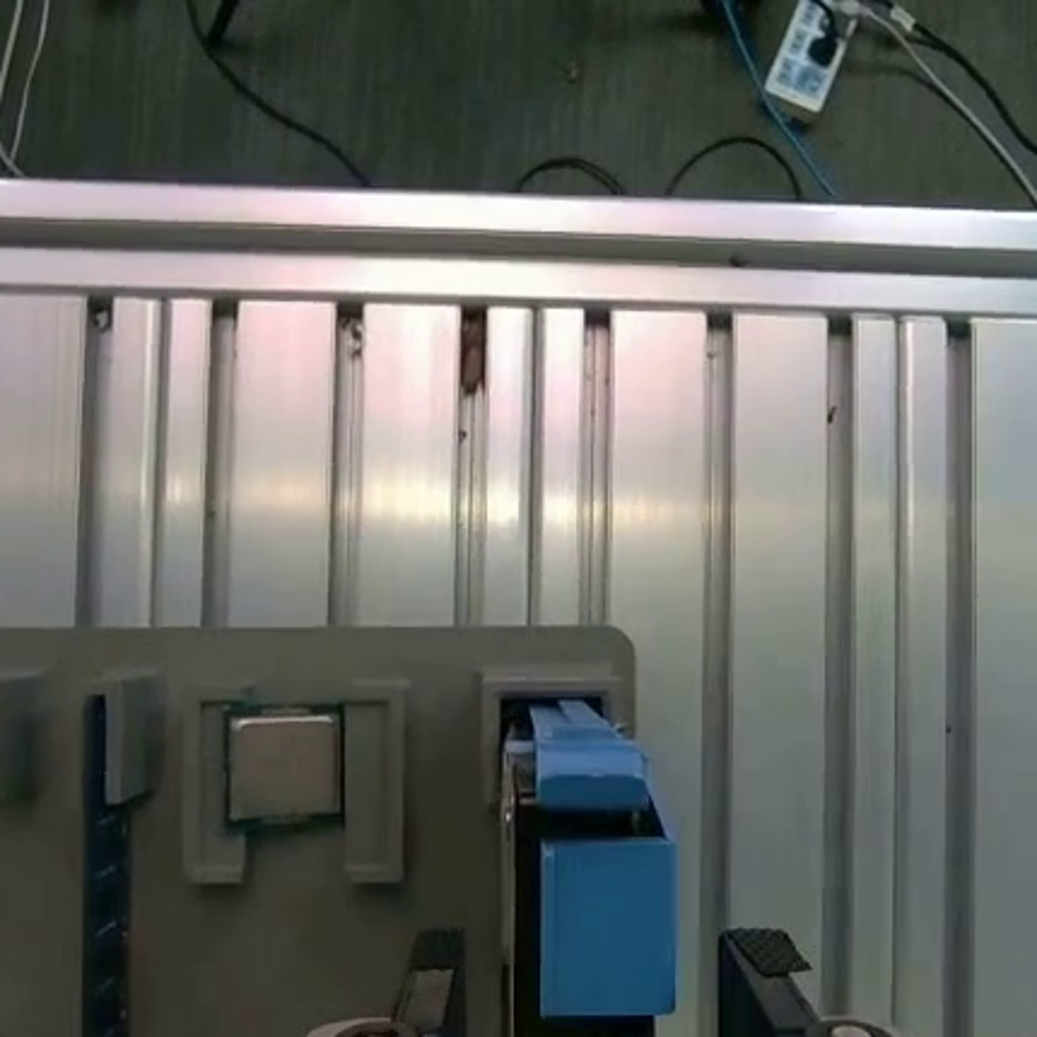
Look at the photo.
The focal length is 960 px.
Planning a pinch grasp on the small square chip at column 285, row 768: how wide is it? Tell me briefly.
About 3.2 centimeters across.

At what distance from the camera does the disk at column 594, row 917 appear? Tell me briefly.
14.4 centimeters.

